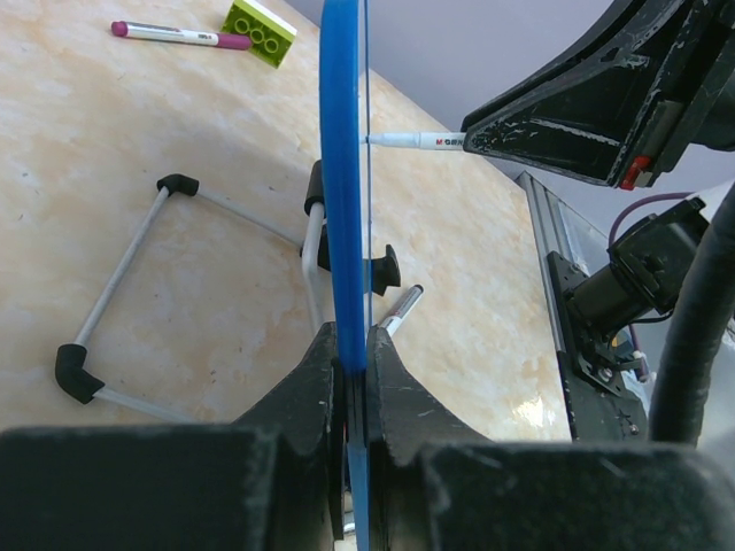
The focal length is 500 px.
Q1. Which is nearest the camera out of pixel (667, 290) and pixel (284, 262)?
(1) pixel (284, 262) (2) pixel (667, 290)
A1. 1

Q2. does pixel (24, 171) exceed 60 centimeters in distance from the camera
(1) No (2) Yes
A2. 1

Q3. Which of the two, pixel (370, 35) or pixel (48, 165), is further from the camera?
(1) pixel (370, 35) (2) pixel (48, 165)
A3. 1

